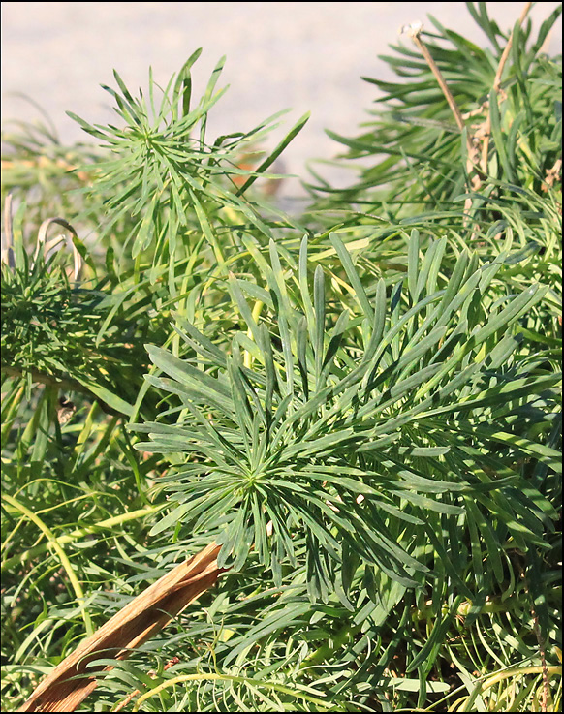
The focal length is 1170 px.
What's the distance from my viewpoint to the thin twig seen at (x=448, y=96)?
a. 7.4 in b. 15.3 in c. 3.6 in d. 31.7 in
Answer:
b.
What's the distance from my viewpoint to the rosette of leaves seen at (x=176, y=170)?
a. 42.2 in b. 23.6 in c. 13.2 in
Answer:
c.
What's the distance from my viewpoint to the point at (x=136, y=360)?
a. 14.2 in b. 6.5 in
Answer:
a.
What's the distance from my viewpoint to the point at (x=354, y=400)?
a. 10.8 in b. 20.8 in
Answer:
a.
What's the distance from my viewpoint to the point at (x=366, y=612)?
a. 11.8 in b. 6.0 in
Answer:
a.
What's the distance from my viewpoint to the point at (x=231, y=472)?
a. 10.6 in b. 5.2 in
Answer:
a.
